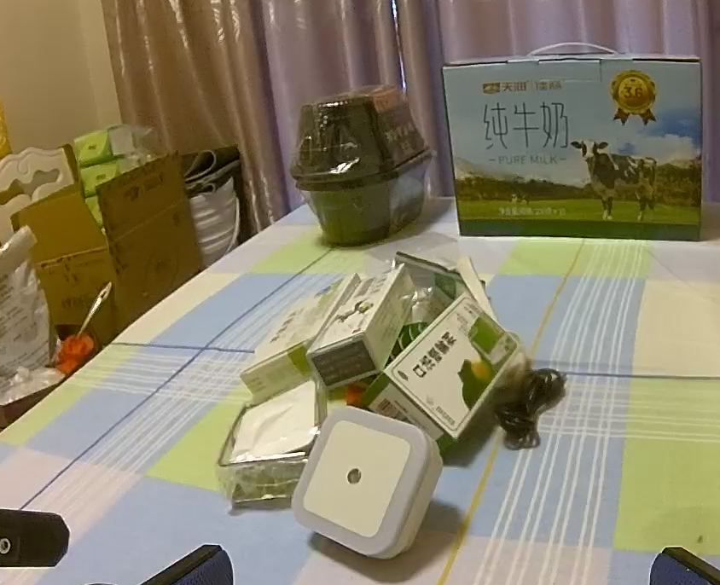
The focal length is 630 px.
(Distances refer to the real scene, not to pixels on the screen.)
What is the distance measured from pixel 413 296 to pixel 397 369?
11.6 centimetres

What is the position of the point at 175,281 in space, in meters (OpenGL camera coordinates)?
(-0.423, 0.034, -1.420)

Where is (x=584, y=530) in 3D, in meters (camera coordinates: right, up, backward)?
(0.104, -0.110, -0.269)

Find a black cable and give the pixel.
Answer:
(530, 402)

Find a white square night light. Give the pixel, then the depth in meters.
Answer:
(369, 483), 0.273 meters

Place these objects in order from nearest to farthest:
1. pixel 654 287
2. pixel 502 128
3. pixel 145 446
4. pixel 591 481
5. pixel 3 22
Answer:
pixel 591 481 < pixel 145 446 < pixel 654 287 < pixel 502 128 < pixel 3 22

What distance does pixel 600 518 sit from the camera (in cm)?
27.3

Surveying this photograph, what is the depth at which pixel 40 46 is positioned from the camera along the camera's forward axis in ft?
5.369

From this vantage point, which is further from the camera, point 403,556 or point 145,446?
point 145,446

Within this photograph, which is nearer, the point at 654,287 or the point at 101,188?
the point at 654,287

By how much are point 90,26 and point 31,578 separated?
1892 millimetres

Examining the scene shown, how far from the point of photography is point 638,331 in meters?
0.442

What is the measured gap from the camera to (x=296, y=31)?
5.124ft

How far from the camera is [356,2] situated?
1478 mm

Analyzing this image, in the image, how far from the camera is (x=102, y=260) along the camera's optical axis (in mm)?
1191

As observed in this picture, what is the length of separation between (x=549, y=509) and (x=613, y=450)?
6.2 centimetres

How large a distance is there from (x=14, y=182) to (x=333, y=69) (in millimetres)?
830

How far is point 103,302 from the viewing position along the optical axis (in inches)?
47.12

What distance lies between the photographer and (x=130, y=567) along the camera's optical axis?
29.5cm
